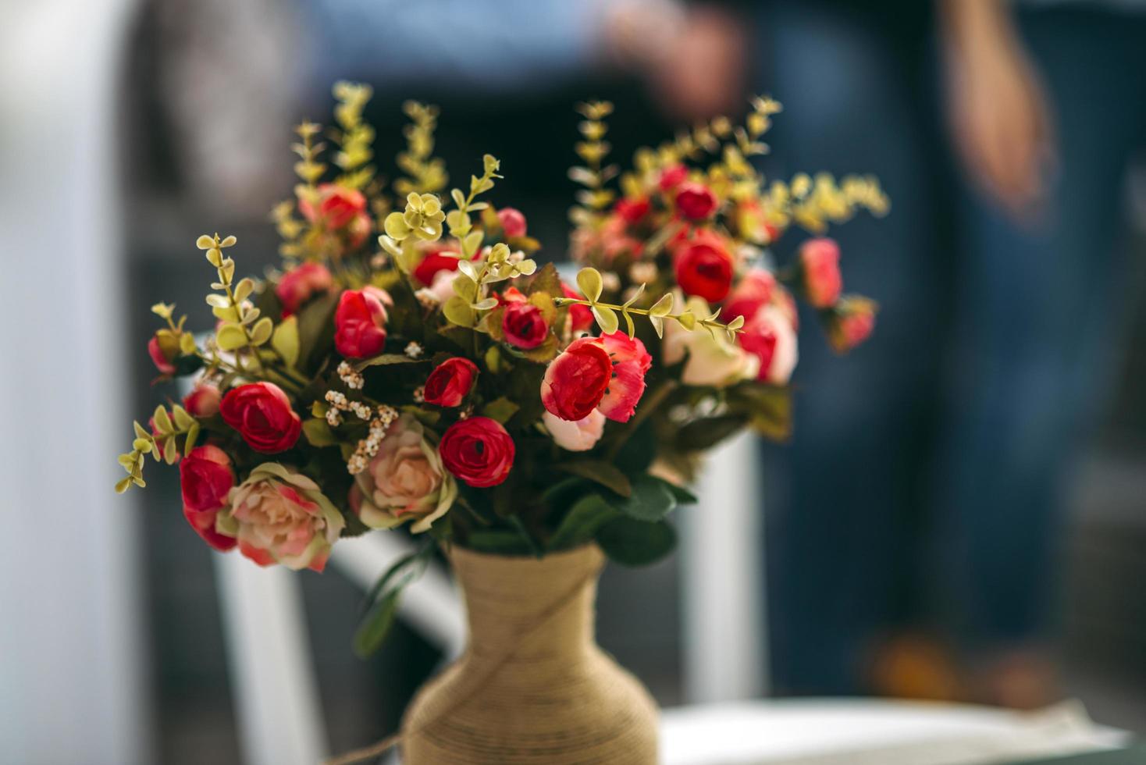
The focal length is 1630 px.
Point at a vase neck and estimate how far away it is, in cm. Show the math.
Position in the image: (529, 601)
Opposite edges: (465, 600), (592, 603)
Apparent size = sqrt((592 - 465)^2 + (603 - 600)^2) = 127 px
True size ≈ 6.0 cm
Depth = focal length * true size / apparent size = 1630 * 6.0 / 127 = 77.0 cm
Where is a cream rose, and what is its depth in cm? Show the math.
Position in the image: (281, 519)
Opposite edges: (229, 496), (333, 542)
Apparent size = sqrt((333 - 229)^2 + (542 - 496)^2) = 114 px
True size ≈ 4.7 cm
Depth = focal length * true size / apparent size = 1630 * 4.7 / 114 = 67.2 cm
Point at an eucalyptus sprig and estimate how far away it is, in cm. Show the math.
Position in the image: (653, 311)
Opposite edges: (553, 298), (742, 330)
Apparent size = sqrt((742 - 553)^2 + (330 - 298)^2) = 192 px
True size ≈ 7.3 cm
Depth = focal length * true size / apparent size = 1630 * 7.3 / 192 = 62.0 cm
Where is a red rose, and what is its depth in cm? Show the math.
Position in the image: (206, 492)
Opposite edges: (203, 446), (212, 546)
Apparent size = sqrt((212 - 203)^2 + (546 - 446)^2) = 100 px
True size ≈ 4.1 cm
Depth = focal length * true size / apparent size = 1630 * 4.1 / 100 = 66.8 cm
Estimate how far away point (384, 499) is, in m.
0.679
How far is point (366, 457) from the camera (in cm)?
67.5
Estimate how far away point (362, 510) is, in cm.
68.8
